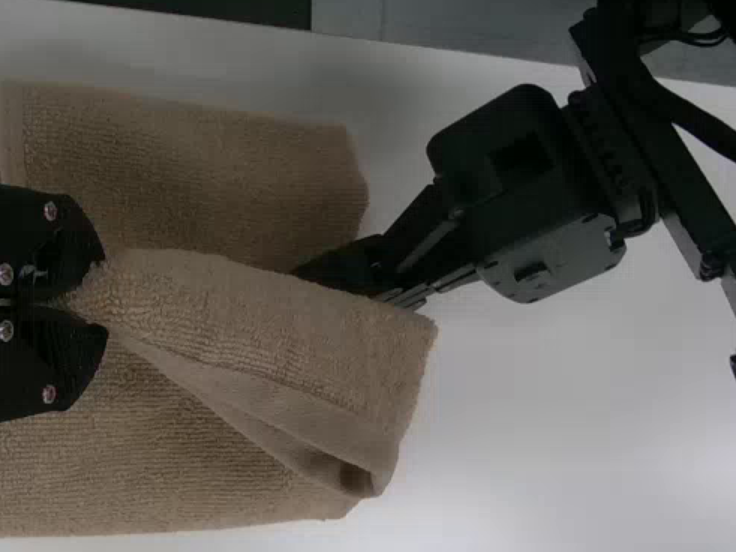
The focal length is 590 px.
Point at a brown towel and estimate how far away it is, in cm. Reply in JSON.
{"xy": [165, 459], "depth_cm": 29.3}
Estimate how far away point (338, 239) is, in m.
0.313
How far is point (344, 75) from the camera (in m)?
0.307
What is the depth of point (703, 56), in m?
1.364
